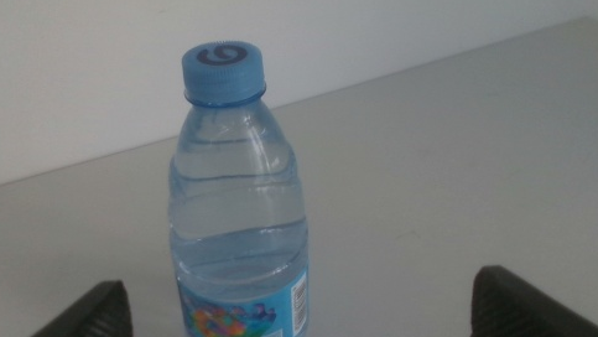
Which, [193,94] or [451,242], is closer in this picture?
[193,94]

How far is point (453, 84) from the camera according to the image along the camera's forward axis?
599 millimetres

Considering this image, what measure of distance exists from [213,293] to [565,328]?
0.190 metres

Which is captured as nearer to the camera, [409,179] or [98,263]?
[98,263]

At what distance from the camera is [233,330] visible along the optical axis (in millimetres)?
269

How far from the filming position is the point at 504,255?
0.367 meters

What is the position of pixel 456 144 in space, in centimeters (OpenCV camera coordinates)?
(13.7, -2.1, 49.3)

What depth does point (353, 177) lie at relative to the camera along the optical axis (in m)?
0.451

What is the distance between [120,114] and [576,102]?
16.95 inches

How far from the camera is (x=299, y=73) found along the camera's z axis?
541mm

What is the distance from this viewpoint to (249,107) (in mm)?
229

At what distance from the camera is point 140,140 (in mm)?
493

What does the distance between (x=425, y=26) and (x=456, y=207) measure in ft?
0.829

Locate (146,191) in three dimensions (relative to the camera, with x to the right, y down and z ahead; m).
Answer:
(-0.119, 0.018, 0.436)

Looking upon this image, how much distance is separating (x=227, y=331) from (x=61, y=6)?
279mm

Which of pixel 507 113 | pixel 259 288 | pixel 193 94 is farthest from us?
pixel 507 113

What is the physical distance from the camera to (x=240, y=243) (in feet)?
0.805
